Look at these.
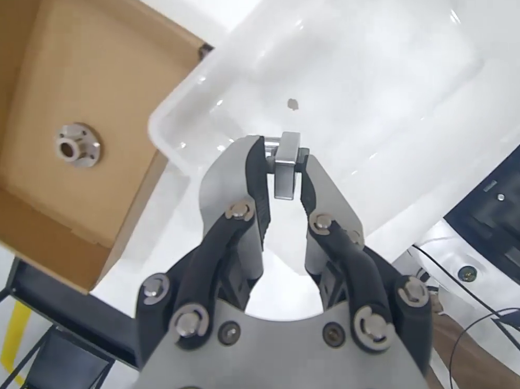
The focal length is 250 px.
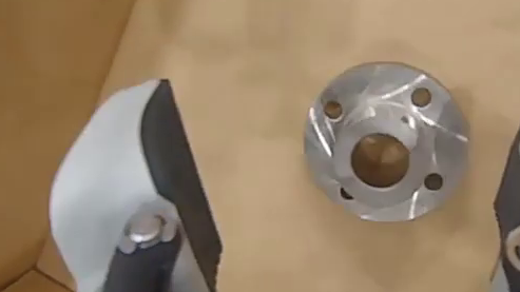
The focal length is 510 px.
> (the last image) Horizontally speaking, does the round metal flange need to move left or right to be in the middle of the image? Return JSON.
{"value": "left"}
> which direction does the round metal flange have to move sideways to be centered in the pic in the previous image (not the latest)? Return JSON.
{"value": "right"}
